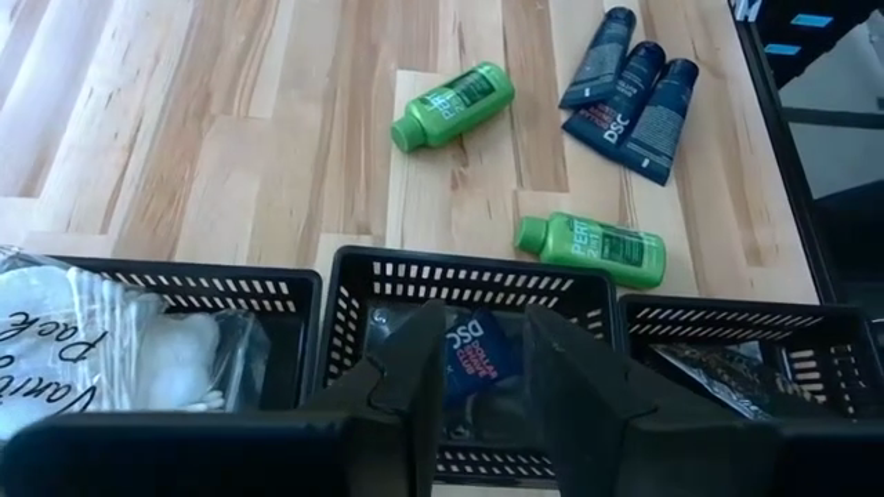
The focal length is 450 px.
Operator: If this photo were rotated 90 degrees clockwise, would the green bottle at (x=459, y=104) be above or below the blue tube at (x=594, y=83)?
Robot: Above.
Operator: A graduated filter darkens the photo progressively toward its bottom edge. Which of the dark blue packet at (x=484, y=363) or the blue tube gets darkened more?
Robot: The dark blue packet.
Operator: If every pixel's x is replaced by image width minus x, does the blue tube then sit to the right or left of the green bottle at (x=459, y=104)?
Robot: Left.
